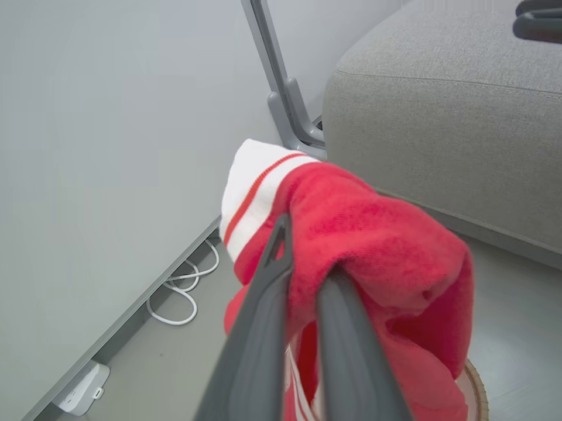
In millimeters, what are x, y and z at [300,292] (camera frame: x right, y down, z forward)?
(5, 21, 75)

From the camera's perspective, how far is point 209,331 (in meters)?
0.61

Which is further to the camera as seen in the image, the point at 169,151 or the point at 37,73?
the point at 169,151

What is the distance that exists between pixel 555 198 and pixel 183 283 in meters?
0.72

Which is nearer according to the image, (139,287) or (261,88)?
(139,287)

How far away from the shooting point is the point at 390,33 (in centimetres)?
45.4

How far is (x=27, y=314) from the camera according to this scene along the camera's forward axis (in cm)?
48.2

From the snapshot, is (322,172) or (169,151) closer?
(322,172)

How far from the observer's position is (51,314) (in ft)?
1.67

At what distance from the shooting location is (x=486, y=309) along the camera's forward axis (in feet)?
1.48

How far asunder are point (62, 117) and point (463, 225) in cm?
65.1

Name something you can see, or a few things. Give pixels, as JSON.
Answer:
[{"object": "cloth", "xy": [366, 233]}]

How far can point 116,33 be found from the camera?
446mm

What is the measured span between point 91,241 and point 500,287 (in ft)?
2.34

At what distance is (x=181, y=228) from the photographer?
2.120ft

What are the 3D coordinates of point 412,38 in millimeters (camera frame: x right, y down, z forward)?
(200, -264, 410)

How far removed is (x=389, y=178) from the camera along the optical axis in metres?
0.50

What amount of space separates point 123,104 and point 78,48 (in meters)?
0.10
